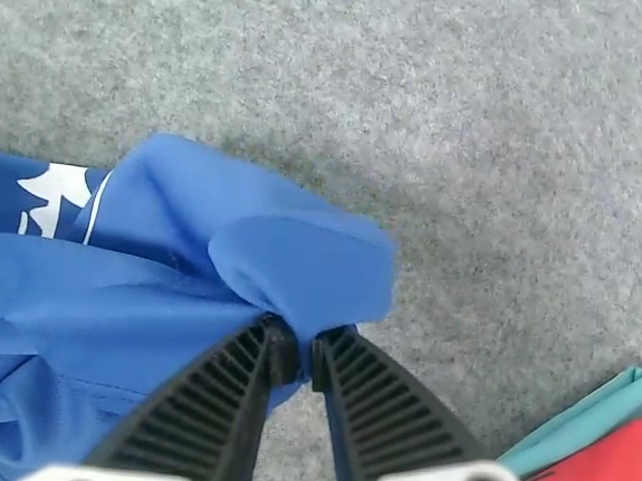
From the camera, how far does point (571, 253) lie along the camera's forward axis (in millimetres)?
273

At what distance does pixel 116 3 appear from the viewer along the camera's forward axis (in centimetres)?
23.7

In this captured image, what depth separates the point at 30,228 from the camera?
0.204 metres

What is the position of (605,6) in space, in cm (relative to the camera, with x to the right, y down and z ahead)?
(16.4, -13.6, 28.5)

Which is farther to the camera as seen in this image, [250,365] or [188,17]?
[188,17]

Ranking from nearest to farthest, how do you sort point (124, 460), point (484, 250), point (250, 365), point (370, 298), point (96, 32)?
point (124, 460), point (250, 365), point (370, 298), point (96, 32), point (484, 250)

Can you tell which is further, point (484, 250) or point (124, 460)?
point (484, 250)

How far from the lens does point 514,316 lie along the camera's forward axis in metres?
0.264

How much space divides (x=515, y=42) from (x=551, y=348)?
6.60 inches

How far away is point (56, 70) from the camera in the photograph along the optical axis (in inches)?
9.09

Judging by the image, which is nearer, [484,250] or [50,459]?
[50,459]

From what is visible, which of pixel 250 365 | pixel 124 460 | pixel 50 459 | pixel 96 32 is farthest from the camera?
pixel 96 32

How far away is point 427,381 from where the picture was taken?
0.832ft

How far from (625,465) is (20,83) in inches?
12.70

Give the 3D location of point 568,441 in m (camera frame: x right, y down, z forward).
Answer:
(0.116, 0.094, 0.235)

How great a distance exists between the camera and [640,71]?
287mm

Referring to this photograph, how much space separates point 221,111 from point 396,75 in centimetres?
9.2

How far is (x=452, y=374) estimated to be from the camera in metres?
0.256

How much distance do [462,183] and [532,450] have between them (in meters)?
0.133

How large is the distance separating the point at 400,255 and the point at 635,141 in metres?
0.157

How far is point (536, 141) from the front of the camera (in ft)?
0.893

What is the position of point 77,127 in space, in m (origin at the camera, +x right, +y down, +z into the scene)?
(-0.110, -0.051, 0.231)

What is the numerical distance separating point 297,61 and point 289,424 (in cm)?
17.7
